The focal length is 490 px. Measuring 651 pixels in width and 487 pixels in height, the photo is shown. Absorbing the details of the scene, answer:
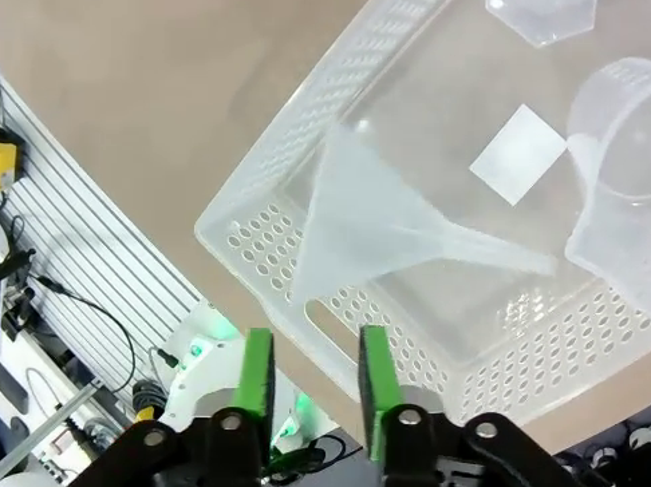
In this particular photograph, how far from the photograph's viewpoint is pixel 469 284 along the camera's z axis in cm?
31.2

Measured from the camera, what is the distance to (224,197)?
260 mm

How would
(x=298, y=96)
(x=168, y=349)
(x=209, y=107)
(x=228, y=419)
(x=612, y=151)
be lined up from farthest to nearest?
(x=168, y=349)
(x=209, y=107)
(x=612, y=151)
(x=298, y=96)
(x=228, y=419)

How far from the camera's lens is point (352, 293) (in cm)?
34.3

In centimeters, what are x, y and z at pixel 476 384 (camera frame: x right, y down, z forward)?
(10.7, 9.9, 32.3)

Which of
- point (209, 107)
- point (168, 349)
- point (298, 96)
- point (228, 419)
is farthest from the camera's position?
point (168, 349)

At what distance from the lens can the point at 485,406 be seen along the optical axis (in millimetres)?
291

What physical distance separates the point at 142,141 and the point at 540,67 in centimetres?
29.3

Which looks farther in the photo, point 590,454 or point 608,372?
point 590,454

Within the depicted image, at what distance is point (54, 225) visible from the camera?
0.675 m

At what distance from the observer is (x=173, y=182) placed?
369mm

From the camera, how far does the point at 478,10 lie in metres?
0.239

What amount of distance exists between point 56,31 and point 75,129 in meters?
0.091

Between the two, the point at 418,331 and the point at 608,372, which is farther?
the point at 418,331

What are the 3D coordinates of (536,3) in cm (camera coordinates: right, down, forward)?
(11.7, -13.0, 22.6)

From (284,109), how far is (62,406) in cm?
77.5

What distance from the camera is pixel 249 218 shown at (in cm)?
30.1

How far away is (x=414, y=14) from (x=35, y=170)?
24.99 inches

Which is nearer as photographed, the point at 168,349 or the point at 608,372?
the point at 608,372

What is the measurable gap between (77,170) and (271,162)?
459 mm

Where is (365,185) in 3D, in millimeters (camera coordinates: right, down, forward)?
(25, -36, 299)

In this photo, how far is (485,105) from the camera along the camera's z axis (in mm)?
262

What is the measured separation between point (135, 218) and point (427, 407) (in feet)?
1.164
